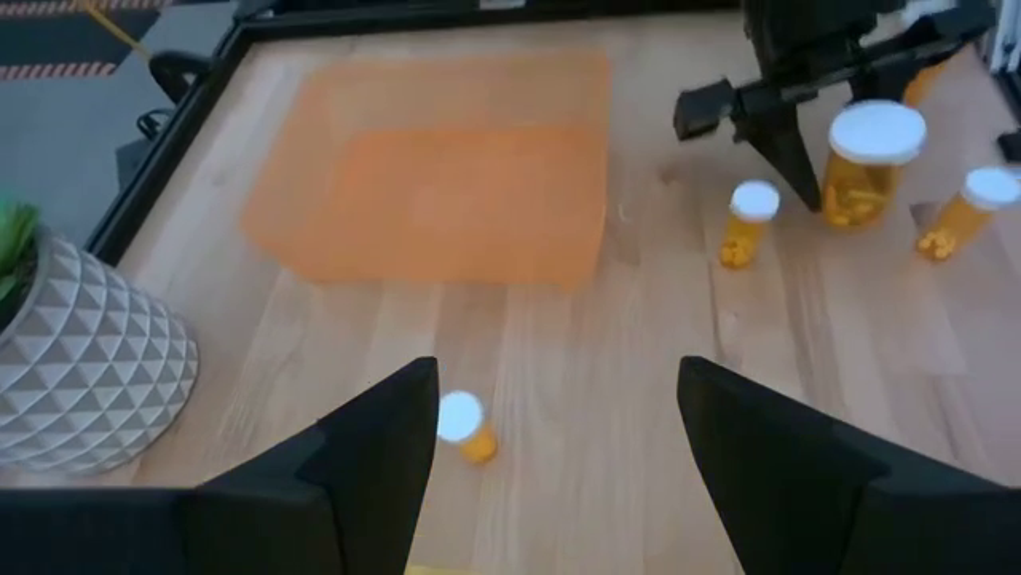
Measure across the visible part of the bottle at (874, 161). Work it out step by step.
Actual span ≈ 7.9 cm
Edge pixels: (866, 224), (882, 101)
Span in the image = √((882 - 866)² + (224 - 101)²) = 124 px
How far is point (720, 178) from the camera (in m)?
0.401
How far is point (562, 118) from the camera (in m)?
0.452
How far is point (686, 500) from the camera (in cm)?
28.5
